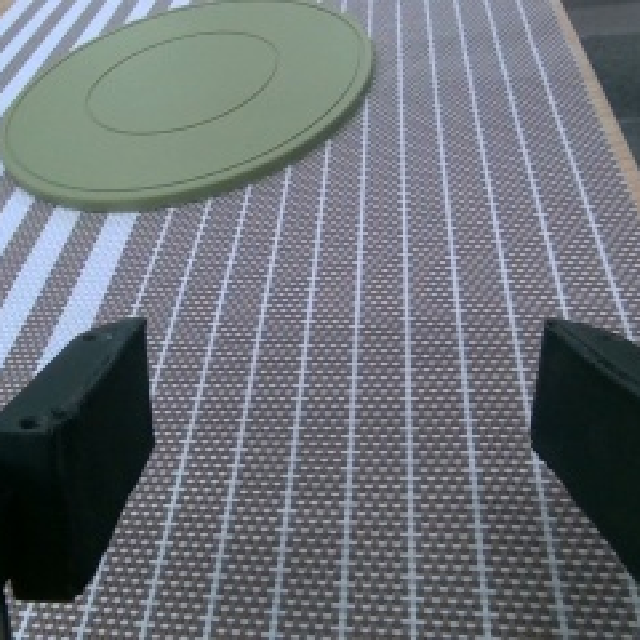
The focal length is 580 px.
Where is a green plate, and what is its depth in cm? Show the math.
Position in the image: (188, 102)
Opposite edges: (7, 164), (368, 44)
Size in the image = sqrt((368 - 7)**2 + (164 - 44)**2) = 380 px
Actual size ~ 15.3 cm
Depth = focal length * actual size / size in the image = 580 * 15.3 / 380 = 23.4 cm
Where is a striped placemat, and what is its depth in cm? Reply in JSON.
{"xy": [348, 510], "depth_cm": 12.0}
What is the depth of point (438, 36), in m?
0.24
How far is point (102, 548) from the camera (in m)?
0.08
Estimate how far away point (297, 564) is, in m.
0.12
